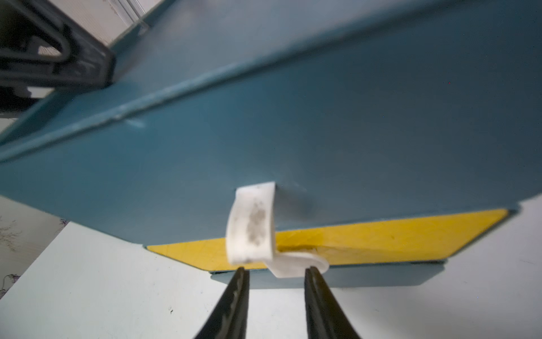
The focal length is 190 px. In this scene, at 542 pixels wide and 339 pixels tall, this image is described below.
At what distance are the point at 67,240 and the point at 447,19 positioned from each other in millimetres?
579

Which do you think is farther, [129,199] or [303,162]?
[129,199]

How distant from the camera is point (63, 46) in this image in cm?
7.5

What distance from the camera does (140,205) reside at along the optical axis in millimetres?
79

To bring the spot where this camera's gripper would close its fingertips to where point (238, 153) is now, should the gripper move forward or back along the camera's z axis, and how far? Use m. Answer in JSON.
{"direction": "back", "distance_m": 0.041}

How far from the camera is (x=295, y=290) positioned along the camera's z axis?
208mm

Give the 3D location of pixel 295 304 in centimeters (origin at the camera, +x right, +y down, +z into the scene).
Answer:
(2.5, 13.3, 20.0)

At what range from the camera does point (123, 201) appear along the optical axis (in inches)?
3.03

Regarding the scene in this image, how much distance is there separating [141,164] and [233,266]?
11.4 centimetres

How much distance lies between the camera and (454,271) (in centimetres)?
17.7

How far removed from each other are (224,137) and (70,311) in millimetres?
422

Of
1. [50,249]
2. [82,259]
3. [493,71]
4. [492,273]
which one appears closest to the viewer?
[493,71]

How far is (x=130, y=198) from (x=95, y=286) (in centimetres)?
34.7

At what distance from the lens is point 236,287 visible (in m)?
0.08

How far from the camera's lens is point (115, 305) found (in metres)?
0.27

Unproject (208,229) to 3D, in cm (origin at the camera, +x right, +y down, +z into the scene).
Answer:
(-3.2, 2.8, 9.5)

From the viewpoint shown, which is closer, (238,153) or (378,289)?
(238,153)

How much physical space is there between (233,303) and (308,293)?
0.111 feet

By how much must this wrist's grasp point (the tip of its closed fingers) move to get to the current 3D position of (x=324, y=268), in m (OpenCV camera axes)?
(0.030, 0.004, 0.017)

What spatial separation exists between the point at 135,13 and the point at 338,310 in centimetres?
74.7

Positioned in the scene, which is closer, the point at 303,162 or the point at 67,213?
the point at 303,162

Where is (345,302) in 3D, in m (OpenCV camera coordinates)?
(0.073, 0.123, 0.188)

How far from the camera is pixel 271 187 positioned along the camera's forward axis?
0.201 feet

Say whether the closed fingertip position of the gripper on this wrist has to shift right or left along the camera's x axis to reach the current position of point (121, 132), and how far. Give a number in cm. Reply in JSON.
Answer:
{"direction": "left", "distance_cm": 4.2}

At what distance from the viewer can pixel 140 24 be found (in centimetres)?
12.9

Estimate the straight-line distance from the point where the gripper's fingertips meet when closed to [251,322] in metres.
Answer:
0.15

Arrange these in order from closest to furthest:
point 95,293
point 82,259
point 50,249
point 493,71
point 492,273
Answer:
1. point 493,71
2. point 492,273
3. point 95,293
4. point 82,259
5. point 50,249
